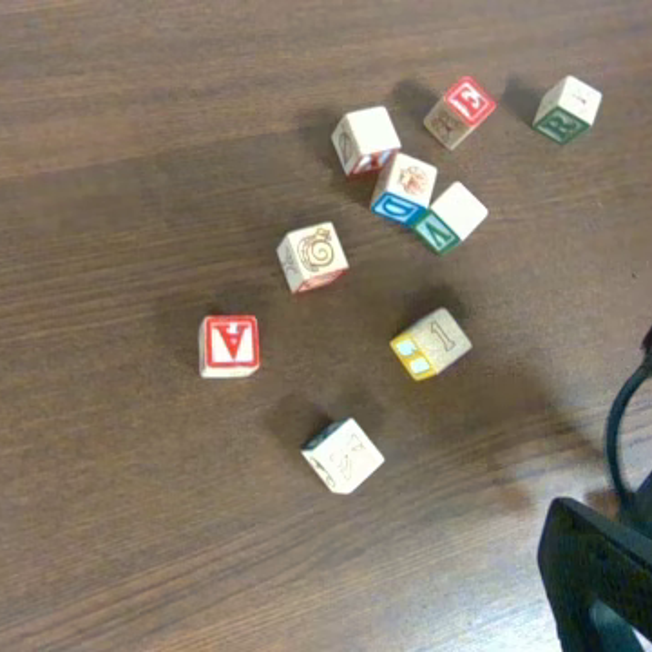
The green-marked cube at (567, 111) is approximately 1.6 inches in width.
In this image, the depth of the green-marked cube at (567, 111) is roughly 16.6 inches.
